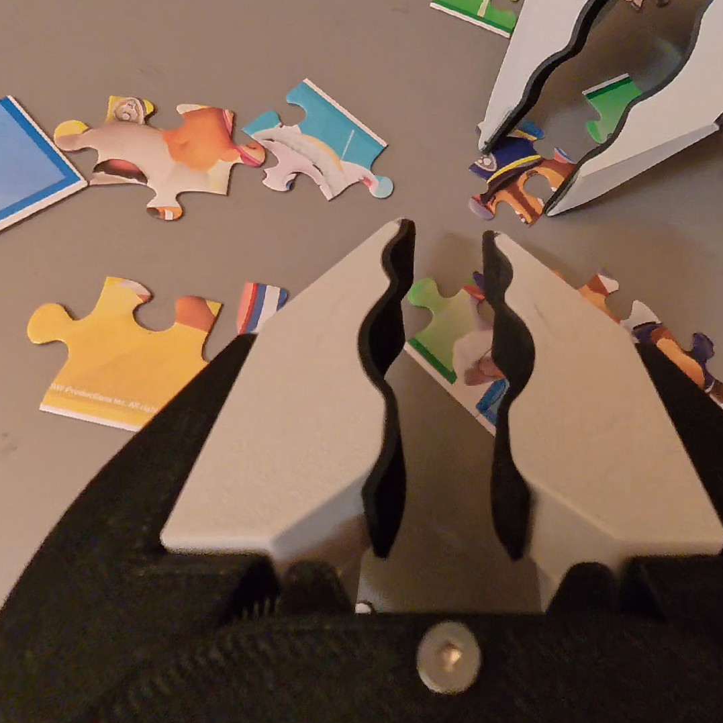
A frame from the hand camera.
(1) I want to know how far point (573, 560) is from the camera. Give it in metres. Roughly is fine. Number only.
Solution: 0.07
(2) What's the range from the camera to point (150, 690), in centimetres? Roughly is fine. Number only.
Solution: 6
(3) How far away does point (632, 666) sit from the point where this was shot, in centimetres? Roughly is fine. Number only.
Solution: 5
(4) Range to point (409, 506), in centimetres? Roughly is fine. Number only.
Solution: 17
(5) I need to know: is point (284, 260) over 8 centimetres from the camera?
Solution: Yes.
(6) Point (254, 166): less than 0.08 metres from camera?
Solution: No.
